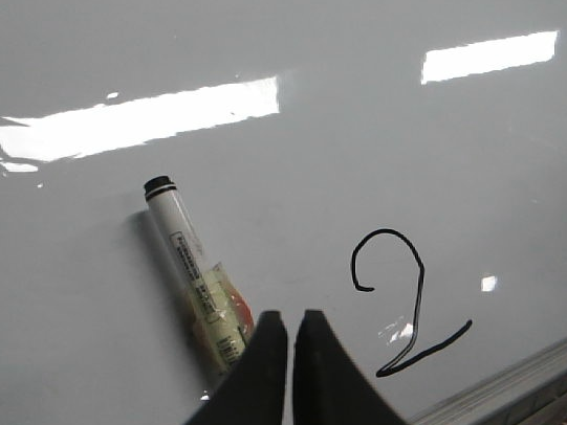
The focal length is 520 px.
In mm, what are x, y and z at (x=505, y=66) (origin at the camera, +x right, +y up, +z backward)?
(178, 117, -411)

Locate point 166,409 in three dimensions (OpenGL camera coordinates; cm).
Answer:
(-5.2, -8.7, -23.4)

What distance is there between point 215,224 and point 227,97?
77 mm

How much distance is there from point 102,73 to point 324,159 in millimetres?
132

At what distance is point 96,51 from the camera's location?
27.2 centimetres

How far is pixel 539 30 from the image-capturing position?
443mm

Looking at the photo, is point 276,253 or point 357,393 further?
point 276,253

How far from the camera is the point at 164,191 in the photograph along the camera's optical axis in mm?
241

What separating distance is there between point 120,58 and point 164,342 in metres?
0.15

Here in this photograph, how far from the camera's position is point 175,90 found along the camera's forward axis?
28.4cm

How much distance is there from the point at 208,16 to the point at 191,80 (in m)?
0.05

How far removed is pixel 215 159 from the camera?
0.28m

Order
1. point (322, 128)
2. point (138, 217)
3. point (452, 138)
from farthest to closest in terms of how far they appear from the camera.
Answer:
point (452, 138)
point (322, 128)
point (138, 217)

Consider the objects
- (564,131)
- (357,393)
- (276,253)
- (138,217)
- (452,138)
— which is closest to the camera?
(357,393)

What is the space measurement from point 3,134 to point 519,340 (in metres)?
0.32

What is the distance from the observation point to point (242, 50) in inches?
12.20

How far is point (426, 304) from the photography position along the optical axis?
31.2 centimetres

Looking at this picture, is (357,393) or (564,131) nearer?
(357,393)

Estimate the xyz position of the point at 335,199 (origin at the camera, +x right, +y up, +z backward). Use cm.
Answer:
(3.1, 0.8, -30.7)

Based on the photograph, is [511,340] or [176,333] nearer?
[176,333]

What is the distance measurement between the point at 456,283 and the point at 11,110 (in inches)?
10.51

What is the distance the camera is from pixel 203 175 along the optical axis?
276mm

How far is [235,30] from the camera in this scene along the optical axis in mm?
312
